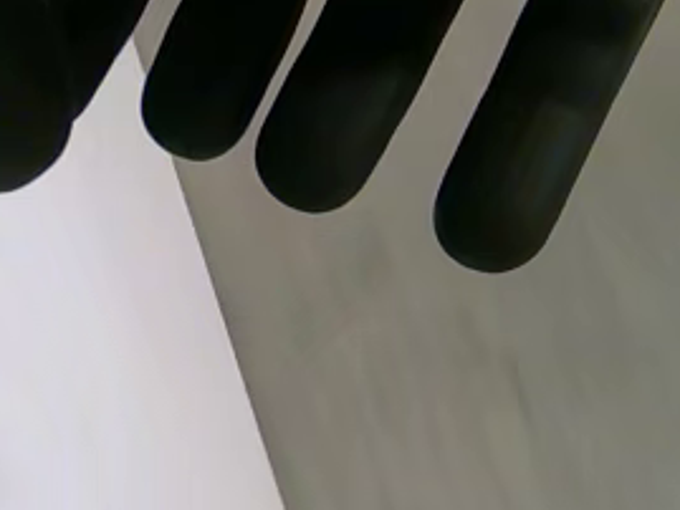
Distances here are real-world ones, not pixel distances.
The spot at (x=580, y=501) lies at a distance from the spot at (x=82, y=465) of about 331 mm.
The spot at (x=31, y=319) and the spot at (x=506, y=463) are 335 mm apart.
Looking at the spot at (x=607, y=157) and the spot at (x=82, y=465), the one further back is the spot at (x=607, y=157).
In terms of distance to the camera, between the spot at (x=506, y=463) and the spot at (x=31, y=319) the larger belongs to the spot at (x=506, y=463).
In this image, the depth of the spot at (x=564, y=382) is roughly 632 mm.
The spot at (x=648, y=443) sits 615 mm from the camera.
